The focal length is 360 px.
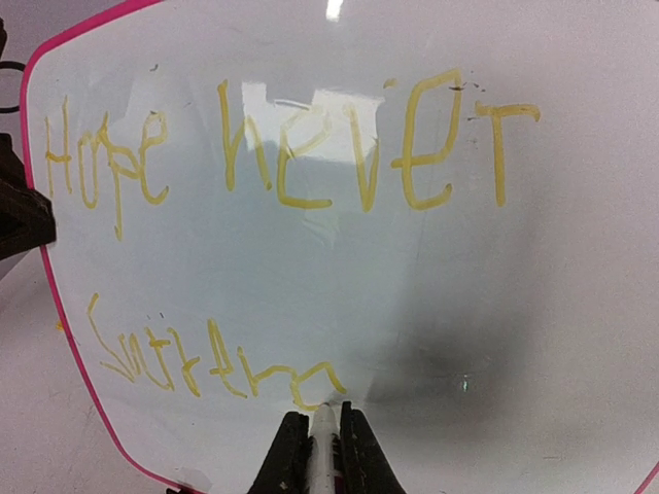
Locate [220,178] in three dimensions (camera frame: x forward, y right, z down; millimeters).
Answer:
(120, -35, -24)

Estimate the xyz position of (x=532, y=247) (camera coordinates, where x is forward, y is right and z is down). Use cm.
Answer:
(10.2, 6.9, 0.0)

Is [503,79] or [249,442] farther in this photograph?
[249,442]

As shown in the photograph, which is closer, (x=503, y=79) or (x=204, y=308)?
(x=503, y=79)

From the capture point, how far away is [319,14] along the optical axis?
9.4 cm

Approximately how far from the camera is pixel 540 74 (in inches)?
3.32

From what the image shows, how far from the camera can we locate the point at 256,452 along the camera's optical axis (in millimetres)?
165

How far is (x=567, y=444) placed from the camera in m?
0.122

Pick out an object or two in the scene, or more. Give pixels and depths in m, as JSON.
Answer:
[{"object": "white marker", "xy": [326, 437], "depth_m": 0.082}]

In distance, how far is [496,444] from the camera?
0.131 meters

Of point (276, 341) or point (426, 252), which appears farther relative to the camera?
point (276, 341)

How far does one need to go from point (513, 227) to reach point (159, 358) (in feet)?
0.539

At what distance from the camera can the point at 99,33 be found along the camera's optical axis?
0.364 feet

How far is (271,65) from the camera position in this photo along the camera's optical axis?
0.338 ft

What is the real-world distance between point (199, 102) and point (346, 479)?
4.79 inches

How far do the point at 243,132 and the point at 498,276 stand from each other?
9.8 centimetres

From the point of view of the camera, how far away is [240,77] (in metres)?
0.107

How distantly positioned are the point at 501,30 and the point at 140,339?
0.643 feet
